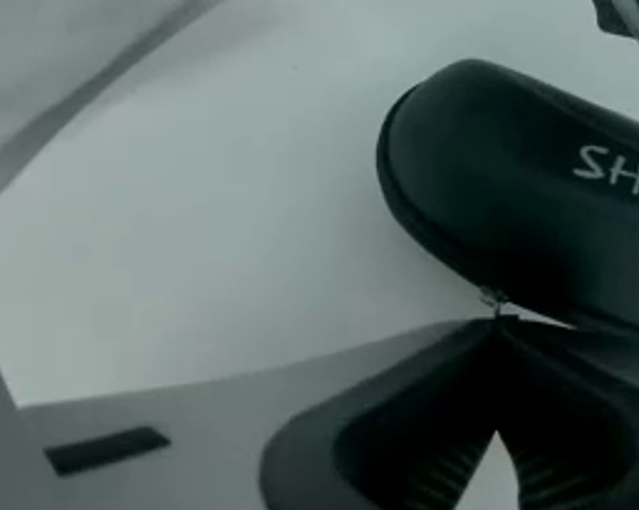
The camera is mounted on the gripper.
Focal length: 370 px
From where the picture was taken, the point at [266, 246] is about 138 mm away.
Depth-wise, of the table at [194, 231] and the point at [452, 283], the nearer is the point at [452, 283].
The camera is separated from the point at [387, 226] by 131 mm.
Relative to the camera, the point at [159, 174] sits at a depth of 162 mm.
